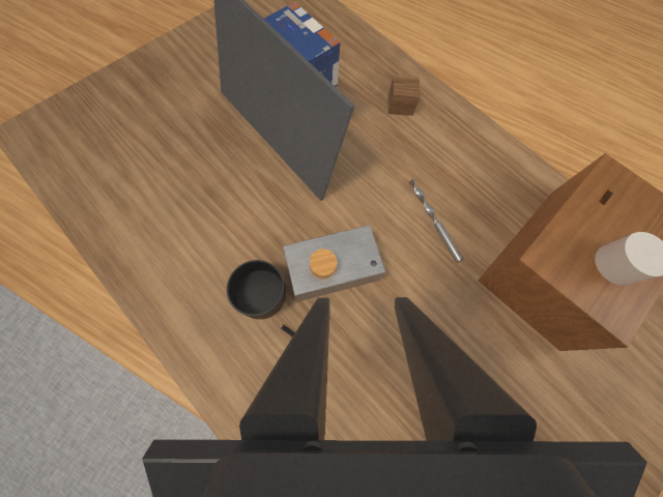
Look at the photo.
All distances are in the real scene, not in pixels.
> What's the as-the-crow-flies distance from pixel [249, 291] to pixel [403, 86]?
26.4 centimeters
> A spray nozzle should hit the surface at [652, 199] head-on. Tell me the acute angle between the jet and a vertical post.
0°
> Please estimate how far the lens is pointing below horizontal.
71°
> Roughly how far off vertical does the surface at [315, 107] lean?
14°
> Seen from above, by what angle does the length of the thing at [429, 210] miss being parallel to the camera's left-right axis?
65°
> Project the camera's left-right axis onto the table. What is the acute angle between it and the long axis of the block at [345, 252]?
15°
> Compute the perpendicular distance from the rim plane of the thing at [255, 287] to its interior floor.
2.5 centimeters
